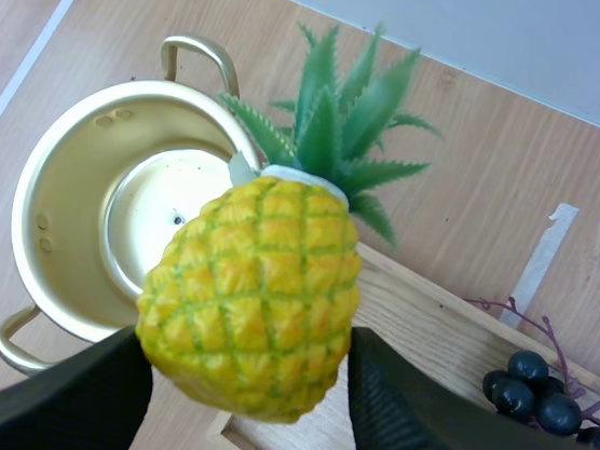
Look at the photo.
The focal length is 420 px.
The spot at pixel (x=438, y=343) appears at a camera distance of 268 millimeters.
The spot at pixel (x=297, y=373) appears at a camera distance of 98 millimeters.
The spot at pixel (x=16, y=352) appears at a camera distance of 227 millimeters.
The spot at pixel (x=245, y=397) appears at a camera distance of 97 millimeters.
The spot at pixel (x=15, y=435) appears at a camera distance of 69 millimeters.
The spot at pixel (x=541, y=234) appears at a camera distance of 277 millimeters.
